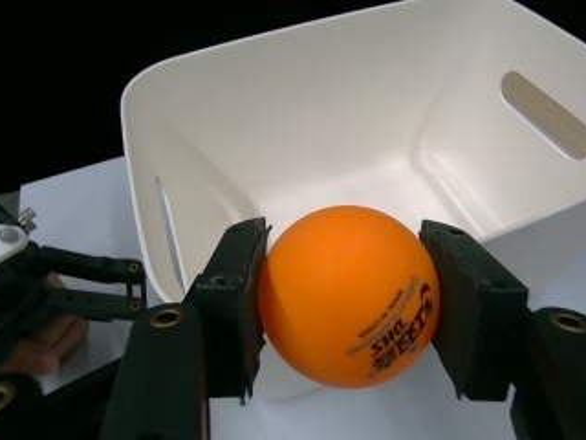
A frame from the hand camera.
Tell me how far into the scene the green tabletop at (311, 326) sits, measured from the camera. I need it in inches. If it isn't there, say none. none
